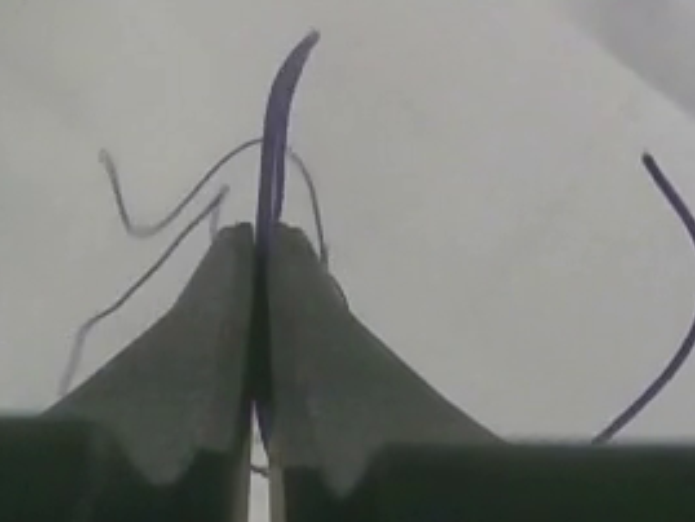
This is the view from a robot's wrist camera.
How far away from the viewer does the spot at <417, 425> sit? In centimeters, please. About 8.1 centimeters
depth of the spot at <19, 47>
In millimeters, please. About 543 millimeters
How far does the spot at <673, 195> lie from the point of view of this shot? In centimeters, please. About 53.5 centimeters
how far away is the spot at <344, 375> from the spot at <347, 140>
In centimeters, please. About 45.0 centimeters
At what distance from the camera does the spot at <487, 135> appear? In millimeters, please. About 540 millimeters
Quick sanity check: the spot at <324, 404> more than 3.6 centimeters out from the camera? Yes
